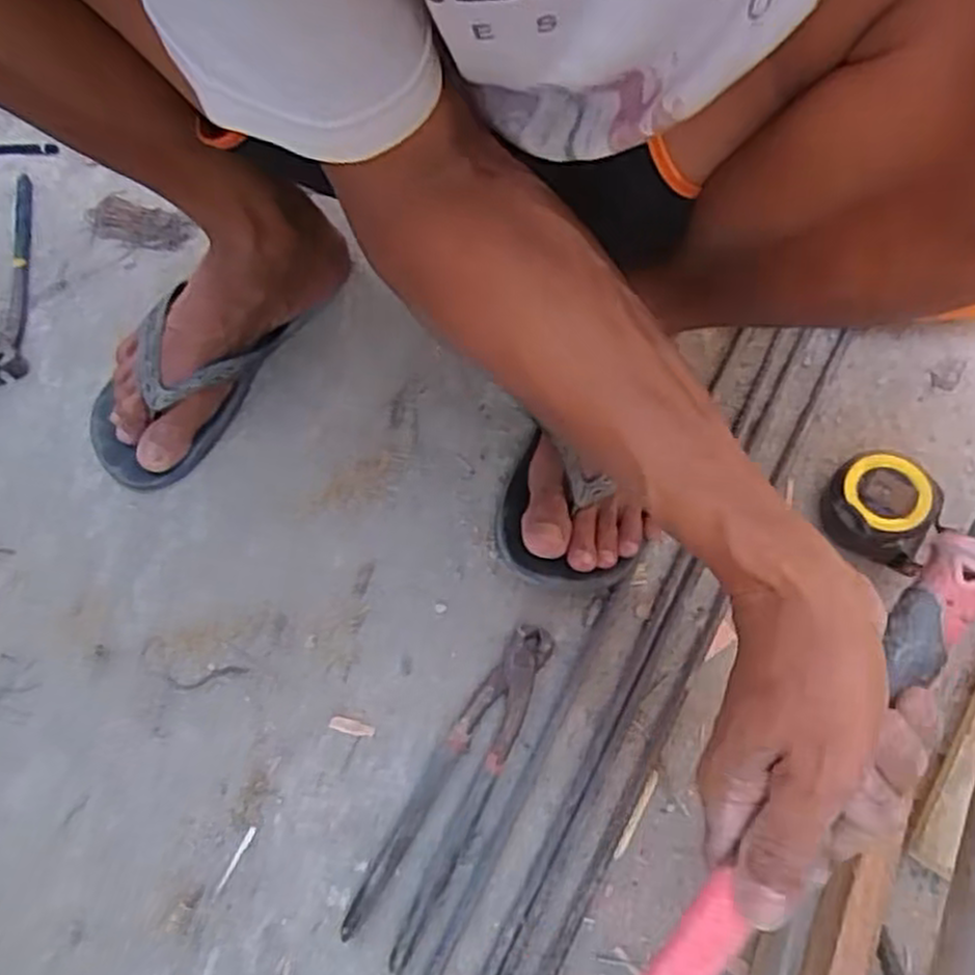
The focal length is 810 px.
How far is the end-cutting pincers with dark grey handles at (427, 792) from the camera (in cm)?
52.2
